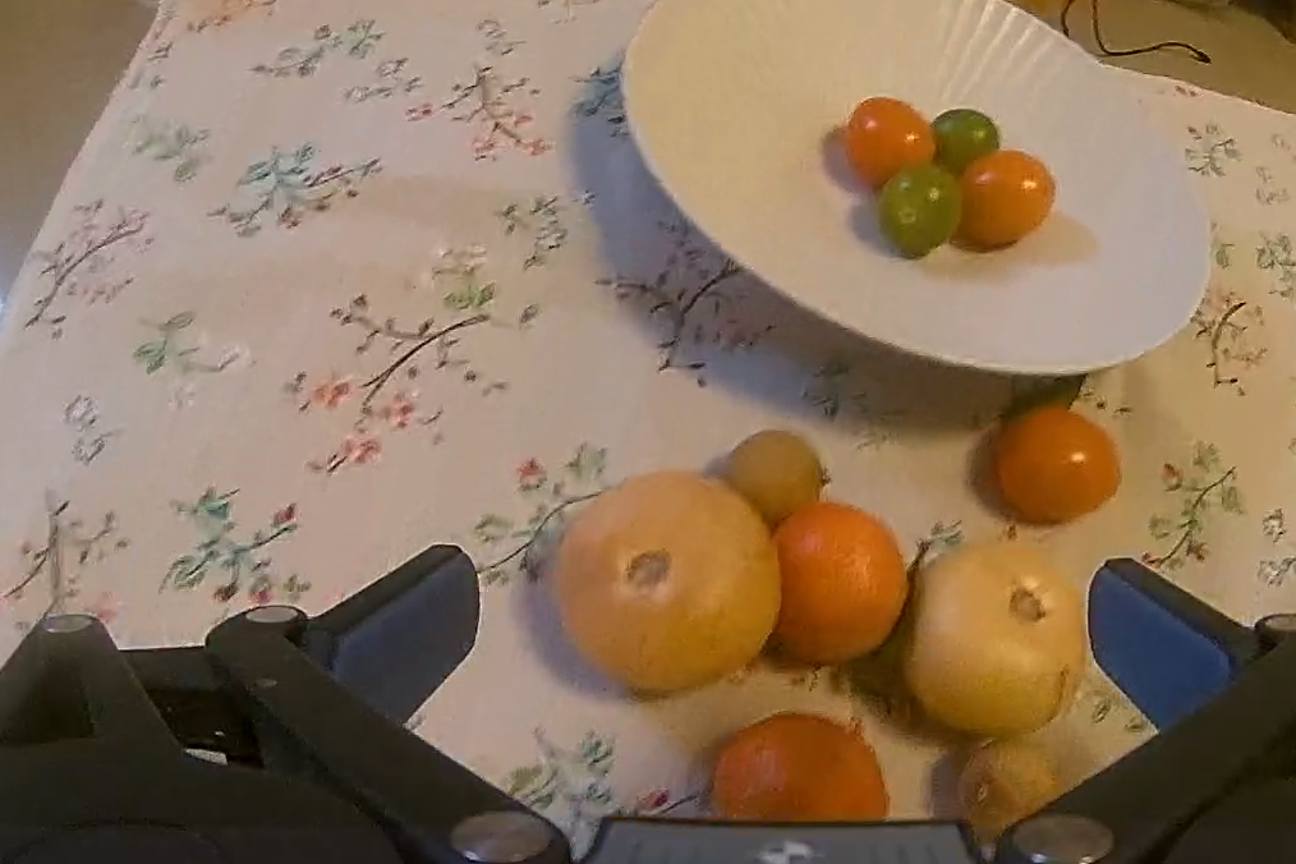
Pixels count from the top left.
### Estimate the large yellow-orange fruit seen at (667,588)'s real width, not how big it looks in the image. Use centimeters. Tell me briefly.
Around 5.0 centimeters across.

### What's nearer the camera in this picture, the floral cloth seen at (362,289) or the white plate seen at (752,58)? Tell me briefly.
Going with the floral cloth.

### i need the depth for the large yellow-orange fruit seen at (667,588)
Use centimeters. Answer in a sentence.
That's 19.9 centimeters.

